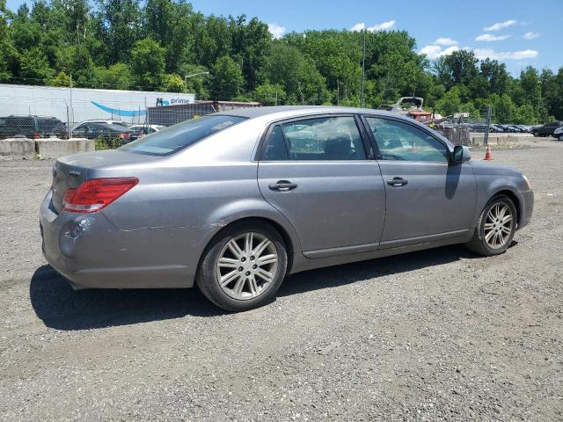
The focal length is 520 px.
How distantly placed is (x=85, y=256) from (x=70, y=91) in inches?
1344

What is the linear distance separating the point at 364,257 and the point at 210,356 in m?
1.89

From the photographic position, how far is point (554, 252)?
584 centimetres

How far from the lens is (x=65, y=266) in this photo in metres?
3.54

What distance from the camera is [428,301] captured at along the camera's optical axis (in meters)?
4.33

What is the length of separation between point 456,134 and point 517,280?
74.7 feet

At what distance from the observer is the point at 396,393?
294 cm

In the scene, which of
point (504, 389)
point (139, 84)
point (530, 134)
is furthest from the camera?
point (139, 84)

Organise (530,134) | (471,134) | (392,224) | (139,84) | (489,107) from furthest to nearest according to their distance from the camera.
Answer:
(139,84), (530,134), (471,134), (489,107), (392,224)

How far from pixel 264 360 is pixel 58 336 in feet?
4.75

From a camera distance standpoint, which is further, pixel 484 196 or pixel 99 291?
pixel 484 196

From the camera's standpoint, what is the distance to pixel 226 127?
4.12 m

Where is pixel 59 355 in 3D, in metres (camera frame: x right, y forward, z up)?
(-1.41, 3.27, -0.92)

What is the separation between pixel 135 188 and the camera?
3555mm

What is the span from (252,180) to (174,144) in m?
0.72

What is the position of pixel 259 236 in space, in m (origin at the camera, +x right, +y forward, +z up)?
(-0.17, 4.01, -0.19)

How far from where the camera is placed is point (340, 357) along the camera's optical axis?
3336mm

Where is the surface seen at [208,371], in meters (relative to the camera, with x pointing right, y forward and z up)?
(-0.45, 3.13, -0.97)

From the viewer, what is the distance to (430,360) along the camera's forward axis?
130 inches

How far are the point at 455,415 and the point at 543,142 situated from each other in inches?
1557

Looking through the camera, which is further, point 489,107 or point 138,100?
point 138,100

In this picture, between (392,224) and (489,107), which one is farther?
(489,107)

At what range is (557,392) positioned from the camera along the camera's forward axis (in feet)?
9.82
